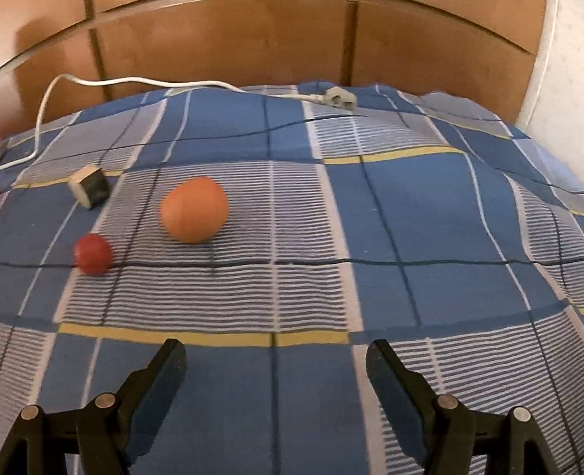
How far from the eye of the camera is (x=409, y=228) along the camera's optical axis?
0.190m

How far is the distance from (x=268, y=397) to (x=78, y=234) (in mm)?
180

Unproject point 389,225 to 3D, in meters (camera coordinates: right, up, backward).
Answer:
(0.067, 0.009, -0.190)

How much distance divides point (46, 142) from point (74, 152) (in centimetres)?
10.7

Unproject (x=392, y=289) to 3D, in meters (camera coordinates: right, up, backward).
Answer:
(0.057, -0.029, -0.154)

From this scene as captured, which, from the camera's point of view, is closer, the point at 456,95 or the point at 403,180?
the point at 403,180

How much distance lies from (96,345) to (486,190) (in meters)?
0.298

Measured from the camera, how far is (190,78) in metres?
0.375

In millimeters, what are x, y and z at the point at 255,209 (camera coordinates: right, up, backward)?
(-25, 20, -197)

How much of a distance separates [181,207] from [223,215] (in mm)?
26

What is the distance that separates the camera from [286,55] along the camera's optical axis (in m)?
0.368

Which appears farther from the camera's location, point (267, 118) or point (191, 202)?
point (267, 118)

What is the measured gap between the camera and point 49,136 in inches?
11.70

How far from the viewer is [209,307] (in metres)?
0.141

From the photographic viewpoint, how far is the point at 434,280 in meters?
0.159

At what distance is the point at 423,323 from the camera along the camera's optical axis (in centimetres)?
13.9

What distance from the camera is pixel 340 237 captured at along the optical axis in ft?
0.587

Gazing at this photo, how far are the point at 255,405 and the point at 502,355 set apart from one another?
140mm

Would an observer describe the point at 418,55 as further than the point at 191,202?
Yes

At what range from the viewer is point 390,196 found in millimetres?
213

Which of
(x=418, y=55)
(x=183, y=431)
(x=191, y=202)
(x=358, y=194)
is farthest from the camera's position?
(x=418, y=55)

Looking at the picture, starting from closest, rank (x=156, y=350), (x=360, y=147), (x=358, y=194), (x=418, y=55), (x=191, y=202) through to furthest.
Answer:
(x=156, y=350) → (x=191, y=202) → (x=358, y=194) → (x=360, y=147) → (x=418, y=55)

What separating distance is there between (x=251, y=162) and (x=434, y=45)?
0.386 metres
